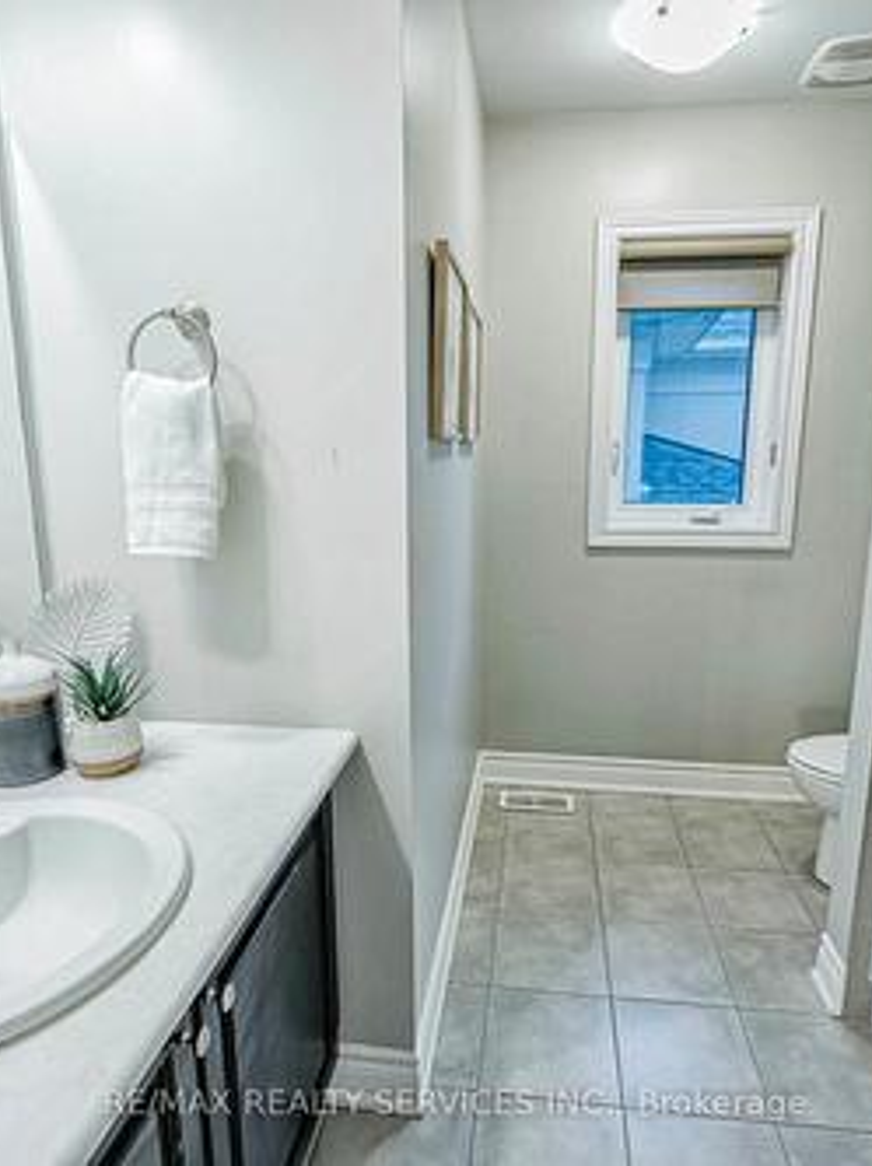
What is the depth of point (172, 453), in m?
1.23
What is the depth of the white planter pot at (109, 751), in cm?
119.5
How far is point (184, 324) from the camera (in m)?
1.26
